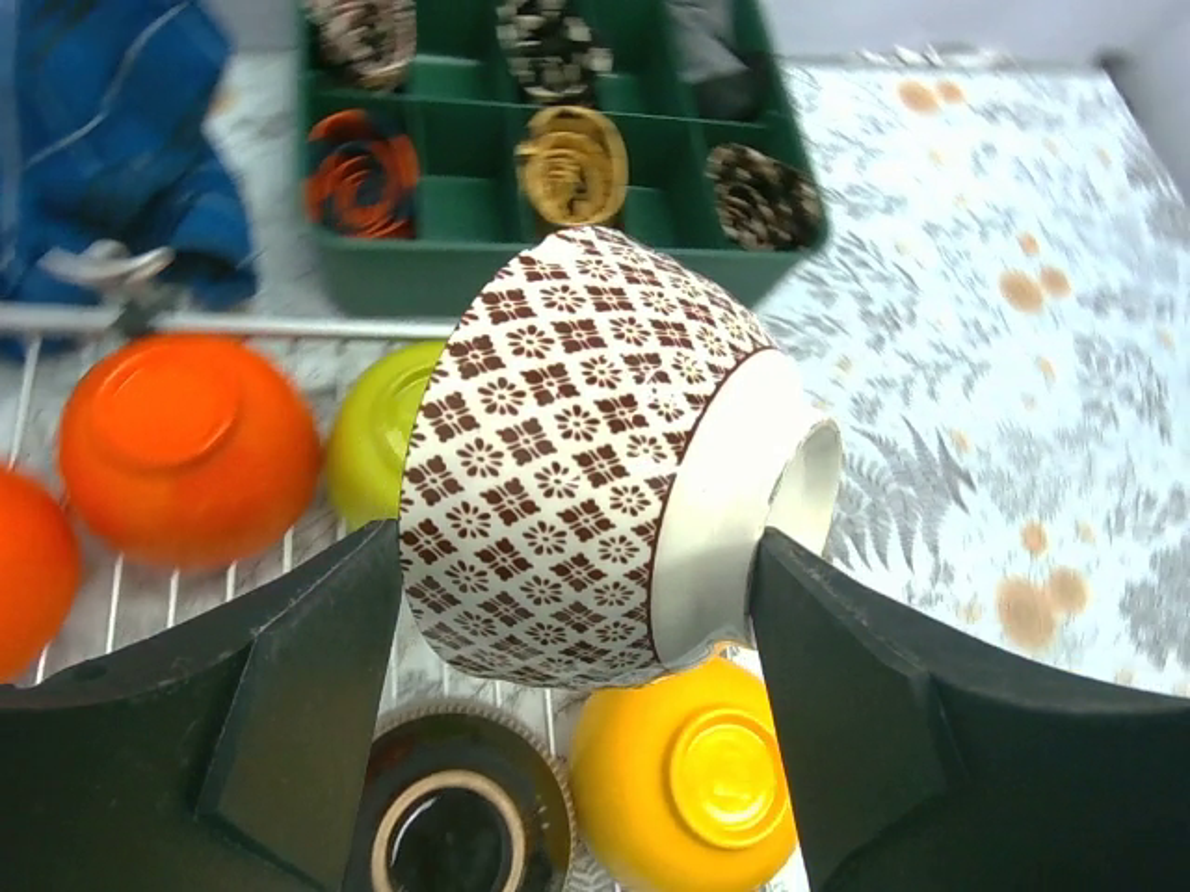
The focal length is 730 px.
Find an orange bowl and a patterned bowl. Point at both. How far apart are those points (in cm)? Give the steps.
Orange bowl: pixel (188, 441), depth: about 28.4 cm
Patterned bowl: pixel (614, 437), depth: about 13.0 cm
Difference in the image plane: about 15.9 cm
Depth difference = 28.4 - 13.0 = 15.4 cm
Distance = sqrt(difference in the image plane^2 + depth difference^2) = sqrt(15.9^2 + 15.4^2) = 22.1 cm
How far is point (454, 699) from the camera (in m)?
0.301
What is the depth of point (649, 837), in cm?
28.5
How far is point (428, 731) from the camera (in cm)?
28.0
